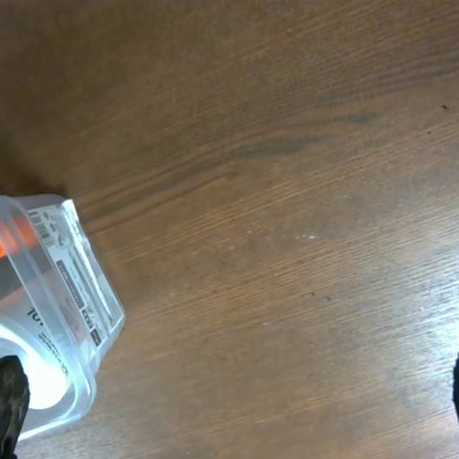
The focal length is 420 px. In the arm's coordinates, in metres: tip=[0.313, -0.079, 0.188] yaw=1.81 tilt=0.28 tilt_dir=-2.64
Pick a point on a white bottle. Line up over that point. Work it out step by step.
White bottle: pixel (5, 330)
Where the gripper would land: (247, 234)
Gap right in the image ≈ -0.120 m
Gap up in the image ≈ -0.035 m
Image right, in the arm's axes = (cos(yaw), sin(yaw)) = (cos(1.81), sin(1.81)) = (-0.237, 0.972)
Image up, in the arm's axes = (-sin(yaw), cos(yaw)) = (-0.972, -0.237)
Move = gap right × image right + gap up × image up = -0.120 × (-0.237, 0.972) + (-0.035) × (-0.972, -0.237) = (0.062, -0.108) m
Target = tip + move = (0.313, -0.079) + (0.062, -0.108) = (0.375, -0.187) m
Length of the move = √(0.062² + (-0.108)²) = 0.125 m
Lined up already (within 0.02 m)? 0.125 ≥ 0.02, so no
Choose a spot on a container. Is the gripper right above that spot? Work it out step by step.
Container: pixel (51, 268)
Where the gripper would land: (247, 234)
Gap right in the image ≈ -0.104 m
Gap up in the image ≈ -0.007 m
Image right, in the arm's axes = (cos(yaw), sin(yaw)) = (cos(1.81), sin(1.81)) = (-0.237, 0.972)
Image up, in the arm's axes = (-sin(yaw), cos(yaw)) = (-0.972, -0.237)
Move = gap right × image right + gap up × image up = -0.104 × (-0.237, 0.972) + (-0.007) × (-0.972, -0.237) = (0.031, -0.099) m
Target = tip + move = (0.313, -0.079) + (0.031, -0.099) = (0.344, -0.178) m
Length of the move = √(0.031² + (-0.099)²) = 0.104 m
Lined up (within 0.02 m)? 0.104 ≥ 0.02, so no
